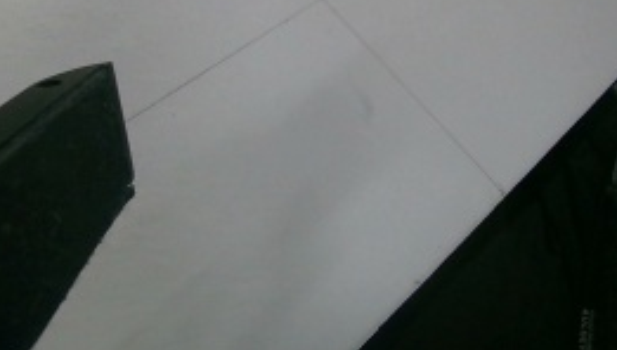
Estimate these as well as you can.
range pixel (325, 292) to pixel (407, 109) (centimetres): 7.6
range pixel (306, 91) to pixel (346, 258) (centimetres): 6.3
range pixel (206, 258) to pixel (358, 334) (centimetres): 5.3
sensor-to-pixel (407, 109) distance (centimetres): 19.5
